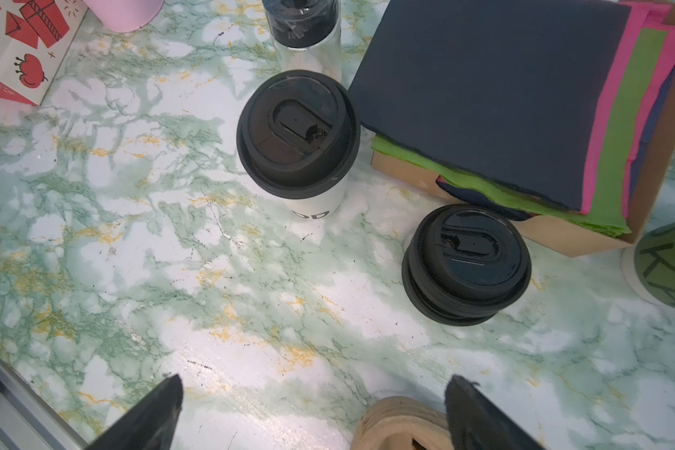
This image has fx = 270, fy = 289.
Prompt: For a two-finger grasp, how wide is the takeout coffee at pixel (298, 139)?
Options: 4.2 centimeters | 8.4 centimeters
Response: 8.4 centimeters

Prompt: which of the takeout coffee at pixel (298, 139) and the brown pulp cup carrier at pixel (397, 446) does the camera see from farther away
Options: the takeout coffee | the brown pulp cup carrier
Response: the brown pulp cup carrier

